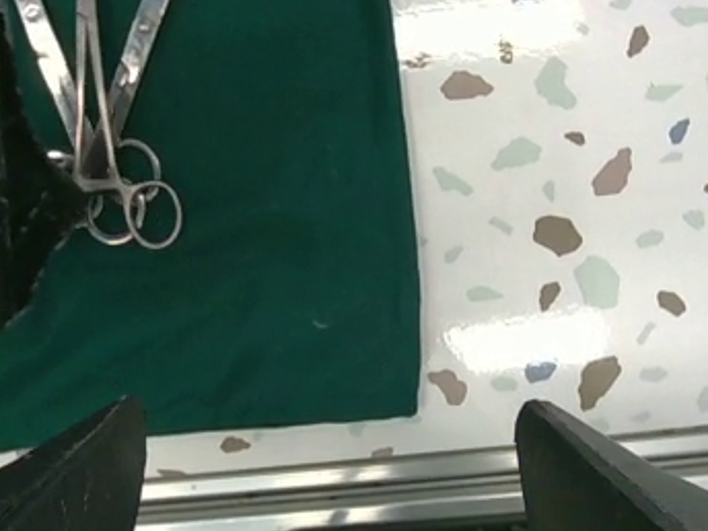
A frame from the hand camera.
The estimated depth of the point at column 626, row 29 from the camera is 34.0 centimetres.
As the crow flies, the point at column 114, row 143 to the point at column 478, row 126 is 15.4 centimetres.
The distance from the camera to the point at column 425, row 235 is 35.1 centimetres.
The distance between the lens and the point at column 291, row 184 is 34.8 centimetres.
